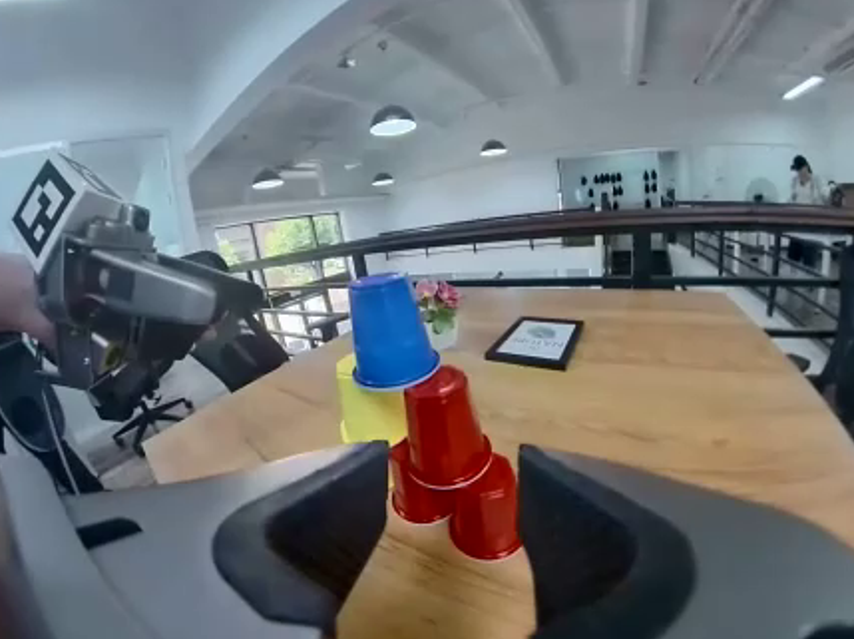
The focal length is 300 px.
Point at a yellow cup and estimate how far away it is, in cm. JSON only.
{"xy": [371, 417], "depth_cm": 25.3}
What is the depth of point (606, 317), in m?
0.665
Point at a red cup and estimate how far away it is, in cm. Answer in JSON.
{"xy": [484, 512], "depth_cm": 19.7}
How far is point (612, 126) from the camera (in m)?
4.598
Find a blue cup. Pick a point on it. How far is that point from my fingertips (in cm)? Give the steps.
Where the fingertips would meet: pixel (436, 442), depth ≈ 10.7 cm
Blue cup: pixel (397, 357), depth ≈ 21.5 cm
Forward = object depth - fingertip depth = 21.5 - 10.7 = 10.8 cm
Right of the fingertips ≈ -3.6 cm
Down from the fingertips ≈ -1.2 cm
Distance = sqrt(forward^2 + right^2 + down^2) = sqrt(10.8^2 + (-3.6)^2 + (-1.2)^2) = 11.4 cm
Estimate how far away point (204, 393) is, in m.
2.062
